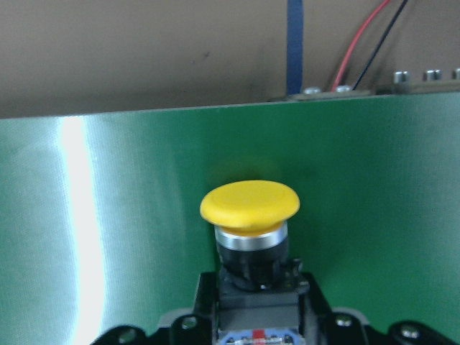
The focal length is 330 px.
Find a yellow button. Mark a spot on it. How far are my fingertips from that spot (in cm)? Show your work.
Where the fingertips would meet: at (256, 292), depth ≈ 16.0 cm
Yellow button: at (246, 208), depth ≈ 13.9 cm
Ahead = object depth − fingertip depth = 13.9 − 16.0 = -2.1 cm
Right of the fingertips ≈ -0.5 cm
Down from the fingertips ≈ -4.3 cm
Total distance = √(ahead² + right² + down²) = √((-2.1)² + (-0.5)² + (-4.3)²) = 4.8 cm
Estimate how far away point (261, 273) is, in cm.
14.1
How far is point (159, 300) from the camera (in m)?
0.168
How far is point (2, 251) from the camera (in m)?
0.163
